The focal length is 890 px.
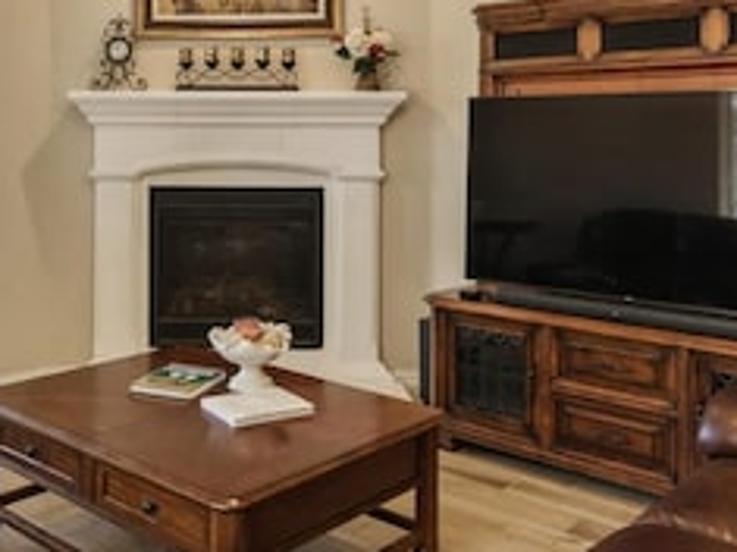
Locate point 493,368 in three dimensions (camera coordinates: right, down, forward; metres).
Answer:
(0.47, 0.34, 3.79)

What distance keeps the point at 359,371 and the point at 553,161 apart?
1.44 m

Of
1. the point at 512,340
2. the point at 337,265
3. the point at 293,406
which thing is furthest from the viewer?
the point at 337,265

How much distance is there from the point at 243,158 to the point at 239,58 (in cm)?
52

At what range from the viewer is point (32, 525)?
8.91ft

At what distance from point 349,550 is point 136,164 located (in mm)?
2262

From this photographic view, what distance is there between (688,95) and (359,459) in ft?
6.34

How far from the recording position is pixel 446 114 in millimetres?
4524

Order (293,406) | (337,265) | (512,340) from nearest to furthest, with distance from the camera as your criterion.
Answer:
1. (293,406)
2. (512,340)
3. (337,265)

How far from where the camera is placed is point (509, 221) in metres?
3.88

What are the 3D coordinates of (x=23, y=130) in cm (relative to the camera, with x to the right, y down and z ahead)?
(-175, -73, 426)

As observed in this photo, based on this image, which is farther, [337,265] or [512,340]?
[337,265]

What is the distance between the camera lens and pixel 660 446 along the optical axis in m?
3.47

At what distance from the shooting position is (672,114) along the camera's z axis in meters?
3.49

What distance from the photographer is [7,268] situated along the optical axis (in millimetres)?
4294

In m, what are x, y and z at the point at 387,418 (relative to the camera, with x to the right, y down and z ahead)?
(0.03, 0.38, 2.64)

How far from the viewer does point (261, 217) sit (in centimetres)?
454

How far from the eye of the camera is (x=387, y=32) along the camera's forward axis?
4.43m

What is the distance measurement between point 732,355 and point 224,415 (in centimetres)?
178

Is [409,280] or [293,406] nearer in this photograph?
[293,406]

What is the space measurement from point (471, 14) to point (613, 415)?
195 cm

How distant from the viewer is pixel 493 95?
4100mm
